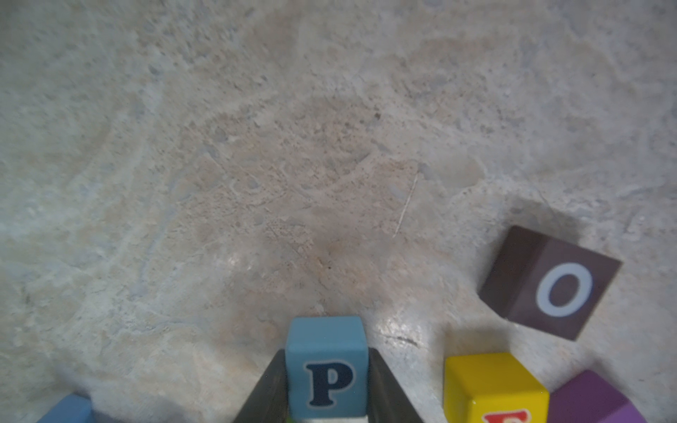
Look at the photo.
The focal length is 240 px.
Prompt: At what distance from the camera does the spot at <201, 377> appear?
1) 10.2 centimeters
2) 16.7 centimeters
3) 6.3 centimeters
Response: 1)

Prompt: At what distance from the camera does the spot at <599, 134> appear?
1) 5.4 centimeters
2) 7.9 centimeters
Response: 2)

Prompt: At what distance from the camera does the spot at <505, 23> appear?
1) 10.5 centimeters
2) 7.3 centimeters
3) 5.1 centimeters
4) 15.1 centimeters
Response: 2)

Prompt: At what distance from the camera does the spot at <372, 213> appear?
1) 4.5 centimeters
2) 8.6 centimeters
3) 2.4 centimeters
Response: 2)

